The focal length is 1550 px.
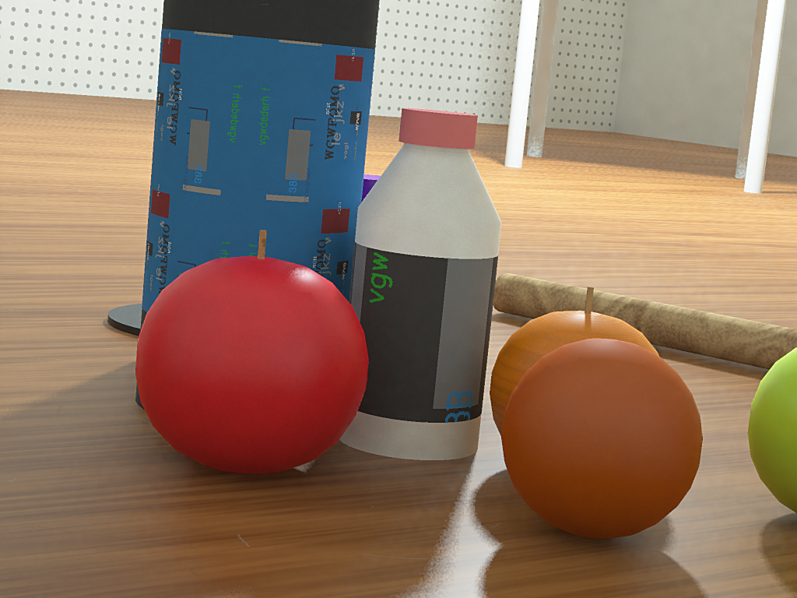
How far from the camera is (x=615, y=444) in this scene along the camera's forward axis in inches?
19.17

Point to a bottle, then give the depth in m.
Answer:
(425, 293), 0.591 m

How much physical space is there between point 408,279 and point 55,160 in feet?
4.178

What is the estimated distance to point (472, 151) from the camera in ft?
9.327

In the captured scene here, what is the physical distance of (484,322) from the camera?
0.608m

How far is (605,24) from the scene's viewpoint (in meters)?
4.566

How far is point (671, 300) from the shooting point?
1.119 meters

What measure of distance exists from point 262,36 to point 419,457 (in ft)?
0.567

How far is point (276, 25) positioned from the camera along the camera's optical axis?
1.958ft

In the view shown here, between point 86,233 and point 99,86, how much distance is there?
102.60 inches

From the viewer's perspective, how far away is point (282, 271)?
0.543 meters

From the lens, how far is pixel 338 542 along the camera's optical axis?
49.0 cm

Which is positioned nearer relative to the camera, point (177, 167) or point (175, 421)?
point (175, 421)

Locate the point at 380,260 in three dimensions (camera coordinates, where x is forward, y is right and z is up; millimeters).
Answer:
(595, -7, 15)

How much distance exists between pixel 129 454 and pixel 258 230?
4.03 inches

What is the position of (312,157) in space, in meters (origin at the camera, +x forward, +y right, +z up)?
(0.611, -0.034, 0.056)

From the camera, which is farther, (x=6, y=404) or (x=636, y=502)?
(x=6, y=404)

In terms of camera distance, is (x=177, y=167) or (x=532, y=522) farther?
(x=177, y=167)
